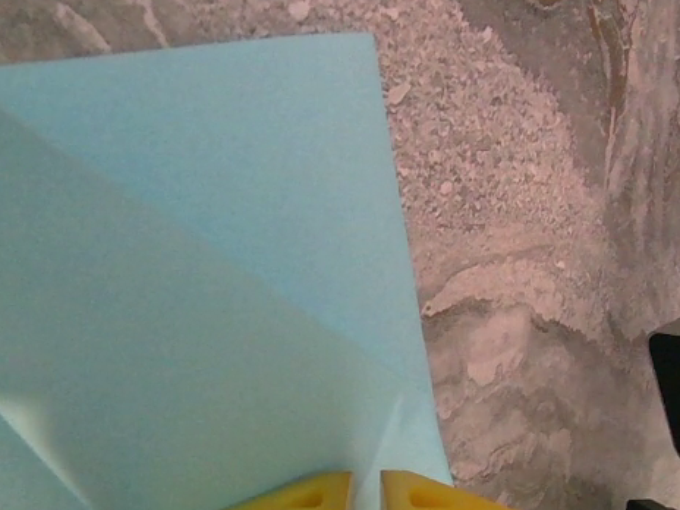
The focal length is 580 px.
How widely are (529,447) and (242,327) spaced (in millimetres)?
91

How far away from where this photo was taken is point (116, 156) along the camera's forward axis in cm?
6.7

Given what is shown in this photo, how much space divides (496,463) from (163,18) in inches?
4.33

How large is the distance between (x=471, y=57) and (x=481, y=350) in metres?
0.059

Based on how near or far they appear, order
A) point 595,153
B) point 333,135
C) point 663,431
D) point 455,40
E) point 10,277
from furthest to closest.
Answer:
point 663,431 → point 595,153 → point 455,40 → point 333,135 → point 10,277

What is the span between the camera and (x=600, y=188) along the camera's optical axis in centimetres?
15.3

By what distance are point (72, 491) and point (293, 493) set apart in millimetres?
29

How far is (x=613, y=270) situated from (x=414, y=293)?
0.086 m

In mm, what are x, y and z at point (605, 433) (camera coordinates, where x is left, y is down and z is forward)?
(-79, 53, 165)

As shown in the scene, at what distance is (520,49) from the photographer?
0.409 feet

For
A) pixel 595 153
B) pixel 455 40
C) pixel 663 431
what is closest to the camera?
pixel 455 40

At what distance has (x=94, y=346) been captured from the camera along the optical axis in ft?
0.220

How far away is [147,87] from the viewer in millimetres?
70

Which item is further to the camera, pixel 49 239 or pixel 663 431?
pixel 663 431

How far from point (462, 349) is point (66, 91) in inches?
3.32

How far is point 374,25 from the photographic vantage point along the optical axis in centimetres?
9.6

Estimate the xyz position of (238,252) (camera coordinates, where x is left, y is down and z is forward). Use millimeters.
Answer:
(14, 0, 78)

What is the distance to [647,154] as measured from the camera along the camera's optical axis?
0.564 ft

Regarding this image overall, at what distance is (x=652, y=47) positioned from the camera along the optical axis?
0.559 ft

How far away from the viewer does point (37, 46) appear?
0.064 m

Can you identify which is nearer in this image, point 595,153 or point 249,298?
point 249,298

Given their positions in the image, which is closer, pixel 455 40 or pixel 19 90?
pixel 19 90

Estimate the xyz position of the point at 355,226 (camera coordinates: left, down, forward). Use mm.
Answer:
(-2, -4, 92)
